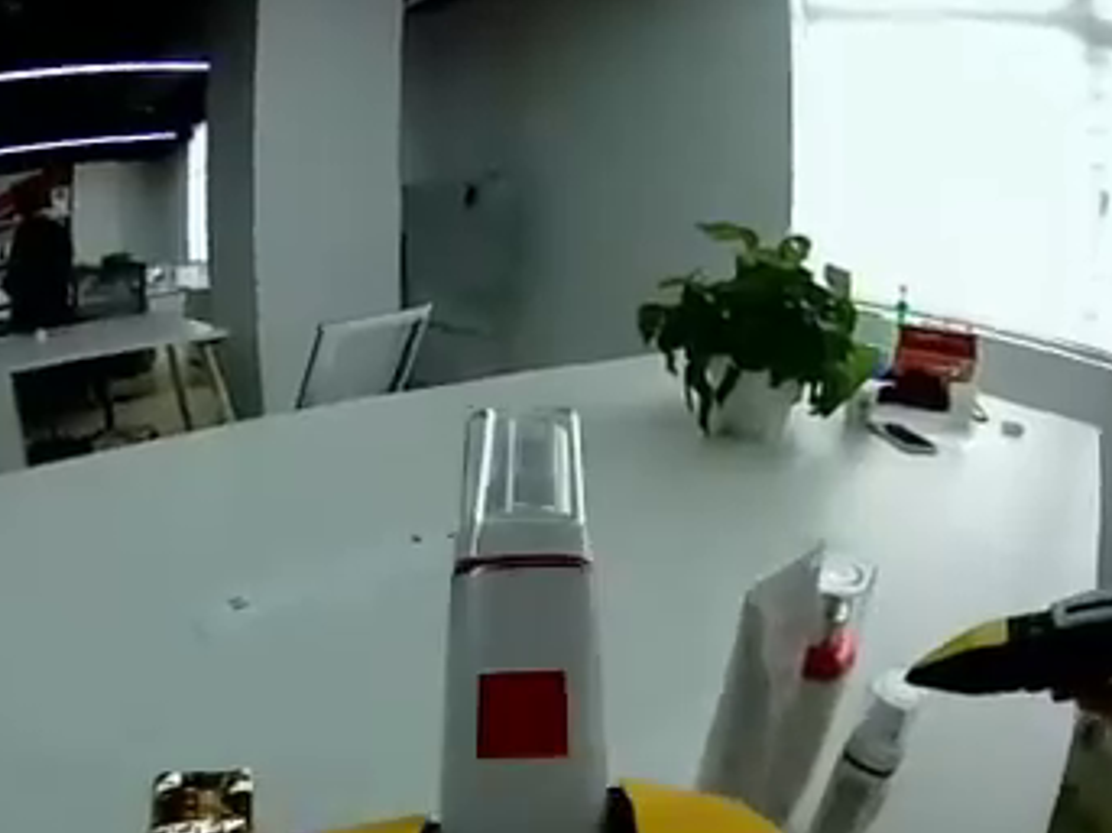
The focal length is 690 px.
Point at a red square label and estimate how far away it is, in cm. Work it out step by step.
Pixel: (523, 704)
Edges: (478, 714), (565, 714)
Span in pixels = 565 - 478 = 87 px
True span ≈ 1.4 cm
Distance from the camera = focal length * true span / span in pixels = 690 * 1.4 / 87 = 11.1 cm
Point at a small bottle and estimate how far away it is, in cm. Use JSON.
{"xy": [870, 760], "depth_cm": 26.4}
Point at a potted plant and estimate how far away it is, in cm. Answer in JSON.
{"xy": [760, 338], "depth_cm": 94.8}
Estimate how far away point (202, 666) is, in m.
0.48
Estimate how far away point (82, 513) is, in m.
0.75
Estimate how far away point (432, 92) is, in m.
3.52
